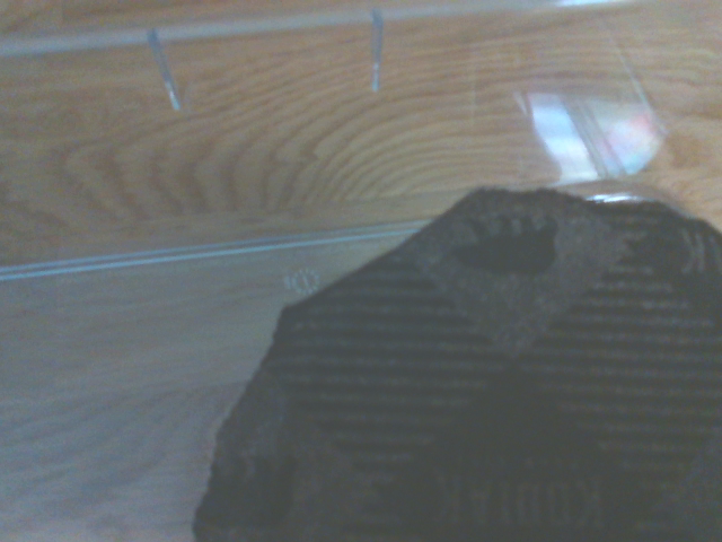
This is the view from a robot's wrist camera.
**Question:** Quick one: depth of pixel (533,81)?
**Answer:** Approx. 0.212 meters

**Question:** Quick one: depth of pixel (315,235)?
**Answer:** Approx. 0.192 meters

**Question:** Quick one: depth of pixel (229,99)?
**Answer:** Approx. 0.206 meters

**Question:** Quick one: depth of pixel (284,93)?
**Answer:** Approx. 0.208 meters

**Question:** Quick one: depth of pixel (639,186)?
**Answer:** Approx. 0.201 meters

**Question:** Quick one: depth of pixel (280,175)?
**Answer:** Approx. 0.198 meters

